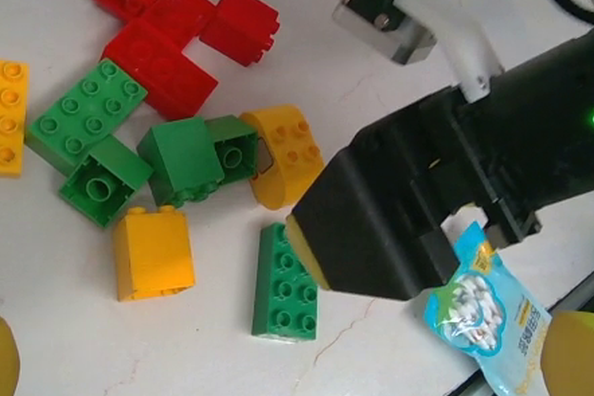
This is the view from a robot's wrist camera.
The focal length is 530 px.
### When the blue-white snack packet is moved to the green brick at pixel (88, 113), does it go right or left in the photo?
left

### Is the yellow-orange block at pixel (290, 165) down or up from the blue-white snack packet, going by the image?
up

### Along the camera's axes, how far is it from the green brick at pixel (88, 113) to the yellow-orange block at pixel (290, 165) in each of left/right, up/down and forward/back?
right: 4.3 in, down: 1.1 in and forward: 0.9 in

